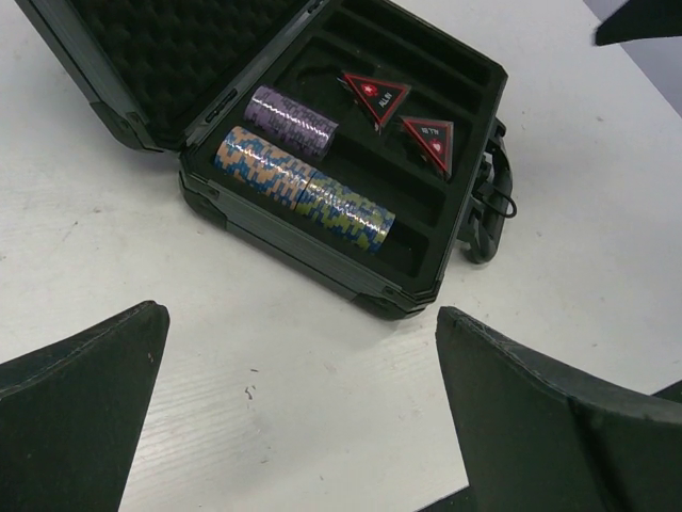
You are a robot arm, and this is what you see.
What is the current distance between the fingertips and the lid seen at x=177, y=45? ~26.2 centimetres
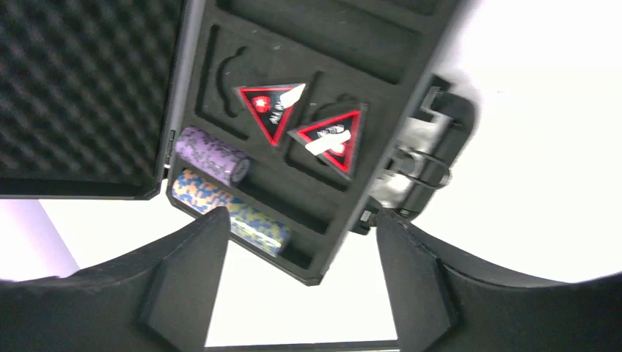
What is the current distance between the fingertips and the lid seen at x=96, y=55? ~27.1 centimetres
